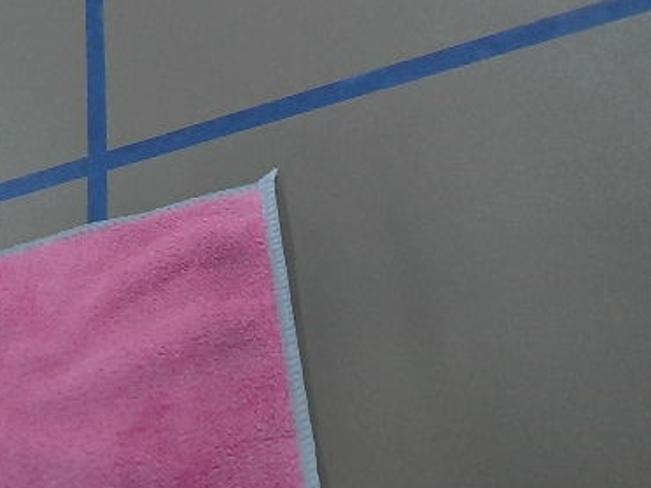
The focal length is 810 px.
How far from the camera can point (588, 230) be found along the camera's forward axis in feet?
0.938

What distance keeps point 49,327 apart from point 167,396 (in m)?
0.067

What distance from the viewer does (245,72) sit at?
360mm

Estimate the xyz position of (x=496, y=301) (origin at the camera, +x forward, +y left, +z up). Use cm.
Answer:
(28.9, -6.1, -2.1)

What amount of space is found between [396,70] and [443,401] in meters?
0.137

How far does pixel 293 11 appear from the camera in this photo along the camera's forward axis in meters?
0.362

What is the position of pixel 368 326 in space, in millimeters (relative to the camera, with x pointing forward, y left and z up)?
(302, -16, -31)

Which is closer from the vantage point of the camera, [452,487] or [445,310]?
[452,487]

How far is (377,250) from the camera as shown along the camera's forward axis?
12.23 inches

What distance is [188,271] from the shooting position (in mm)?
332

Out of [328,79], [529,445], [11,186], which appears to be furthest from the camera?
[11,186]

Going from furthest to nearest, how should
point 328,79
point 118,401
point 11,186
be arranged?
point 11,186
point 328,79
point 118,401

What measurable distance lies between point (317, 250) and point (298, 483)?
8.9cm

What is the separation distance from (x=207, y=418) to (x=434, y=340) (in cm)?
9.2

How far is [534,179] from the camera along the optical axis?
0.981 feet

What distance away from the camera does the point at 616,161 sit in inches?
11.44

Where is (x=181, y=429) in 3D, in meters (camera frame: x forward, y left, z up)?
(0.309, 0.055, -0.071)

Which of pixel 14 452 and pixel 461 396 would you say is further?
pixel 14 452

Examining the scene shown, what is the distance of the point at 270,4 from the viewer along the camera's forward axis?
368mm

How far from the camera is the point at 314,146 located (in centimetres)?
33.5

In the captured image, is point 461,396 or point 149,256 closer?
point 461,396

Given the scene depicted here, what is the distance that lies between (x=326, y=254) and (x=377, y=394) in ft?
0.194

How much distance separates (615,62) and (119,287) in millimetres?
217
